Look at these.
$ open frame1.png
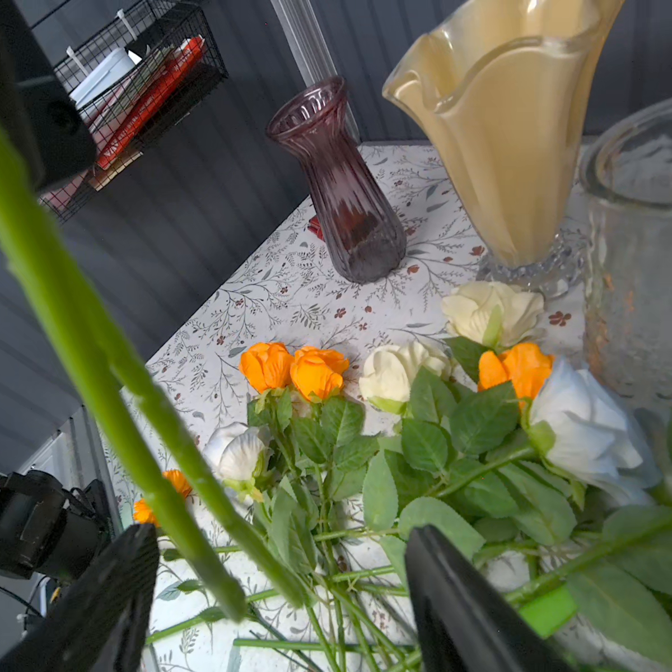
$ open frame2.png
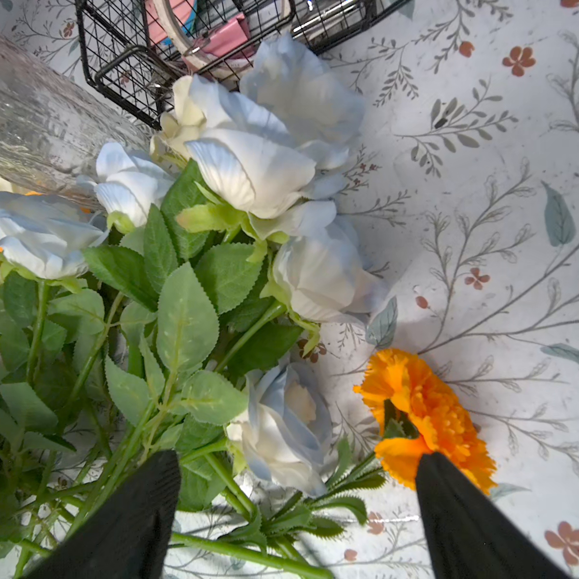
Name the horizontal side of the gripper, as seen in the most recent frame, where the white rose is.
Left.
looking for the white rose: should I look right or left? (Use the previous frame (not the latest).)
Right.
